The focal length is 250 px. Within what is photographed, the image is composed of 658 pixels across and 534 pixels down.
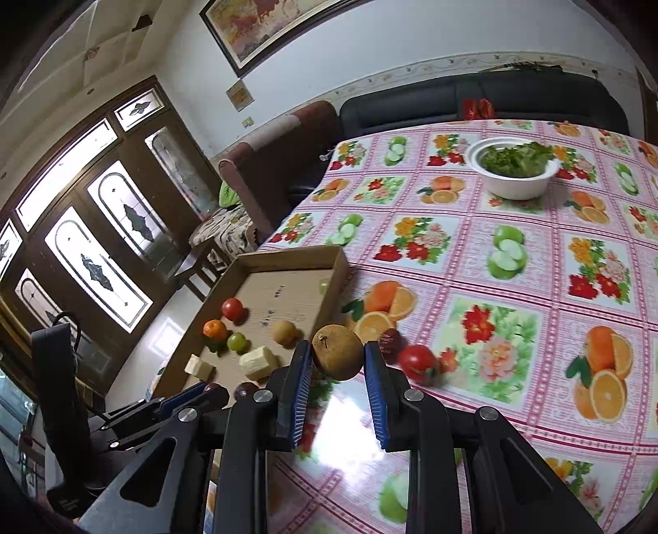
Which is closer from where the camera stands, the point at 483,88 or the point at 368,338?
the point at 368,338

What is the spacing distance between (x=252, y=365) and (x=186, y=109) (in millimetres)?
3522

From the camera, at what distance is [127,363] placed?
216.7 centimetres

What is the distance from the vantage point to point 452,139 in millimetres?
404

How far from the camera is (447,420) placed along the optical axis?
2.54 inches

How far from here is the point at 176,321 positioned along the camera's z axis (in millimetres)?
2269

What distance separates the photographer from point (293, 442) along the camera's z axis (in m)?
0.07

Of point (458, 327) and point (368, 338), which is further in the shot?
point (368, 338)

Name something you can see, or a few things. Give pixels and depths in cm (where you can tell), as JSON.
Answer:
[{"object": "brownish round fruit", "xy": [337, 352], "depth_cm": 11.4}, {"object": "dark fruit", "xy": [246, 389]}, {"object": "flowery tablecloth", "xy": [514, 288], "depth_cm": 21.0}]

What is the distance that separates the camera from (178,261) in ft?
9.10

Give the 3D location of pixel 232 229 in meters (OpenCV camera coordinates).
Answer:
(-0.810, -0.427, 1.859)

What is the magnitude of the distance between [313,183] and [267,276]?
1.10m

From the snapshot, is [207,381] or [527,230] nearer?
[527,230]

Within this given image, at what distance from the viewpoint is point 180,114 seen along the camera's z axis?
7.634 ft

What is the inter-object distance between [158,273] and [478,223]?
3274 millimetres

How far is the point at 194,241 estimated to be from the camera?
2298 mm

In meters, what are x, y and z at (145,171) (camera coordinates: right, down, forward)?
(-2.241, -1.320, 2.144)

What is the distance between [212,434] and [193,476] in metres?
0.02
